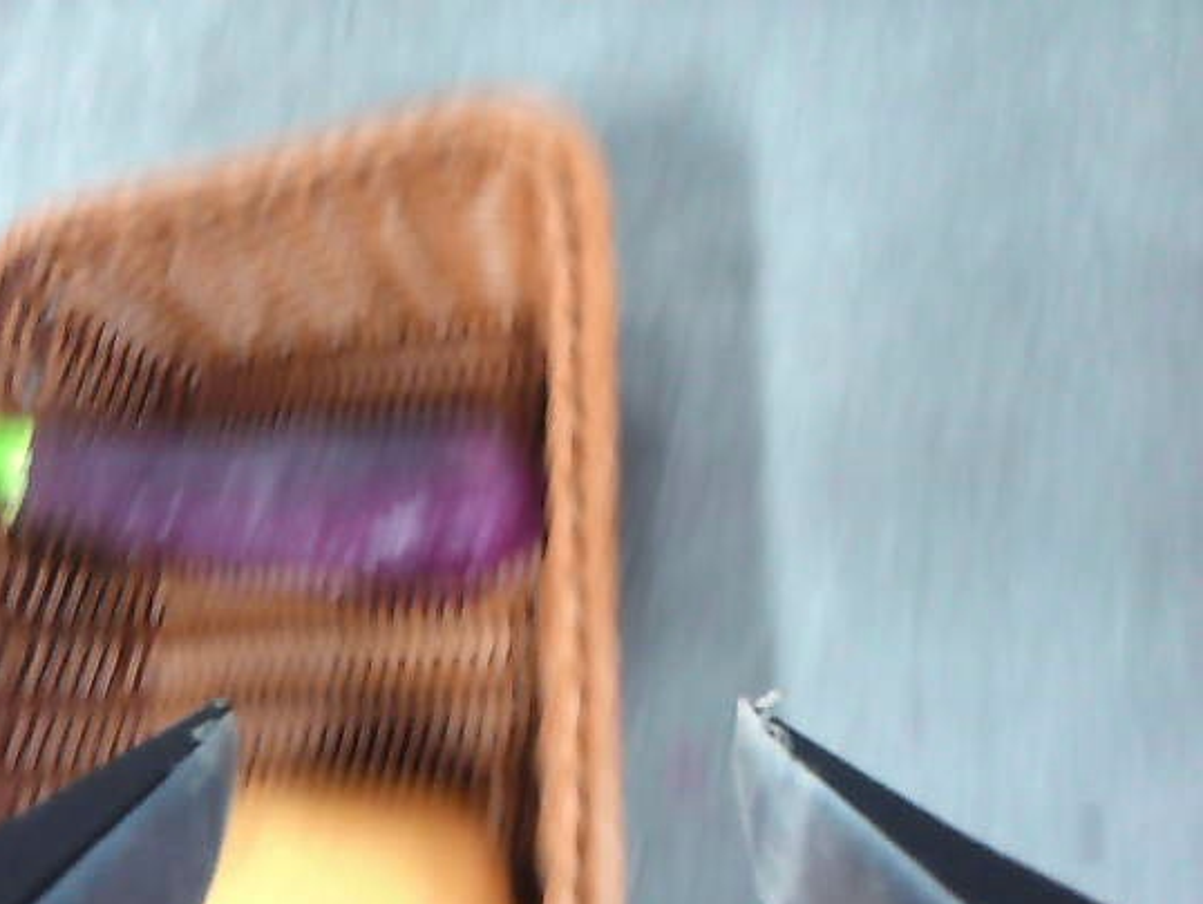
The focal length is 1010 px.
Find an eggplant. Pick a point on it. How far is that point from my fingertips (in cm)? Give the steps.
Where the fingertips would meet: pixel (504, 728), depth ≈ 13.4 cm
Eggplant: pixel (370, 504), depth ≈ 21.7 cm
Forward = object depth - fingertip depth = 21.7 - 13.4 = 8.3 cm
Right of the fingertips ≈ -2.9 cm
Down from the fingertips ≈ -3.2 cm
Total distance = √(forward² + right² + down²) = √(8.3² + (-2.9)² + (-3.2)²) = 9.4 cm
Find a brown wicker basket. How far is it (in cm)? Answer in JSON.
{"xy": [405, 267], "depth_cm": 27.2}
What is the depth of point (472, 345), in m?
0.291
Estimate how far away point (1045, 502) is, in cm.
23.5
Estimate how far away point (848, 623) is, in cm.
24.6
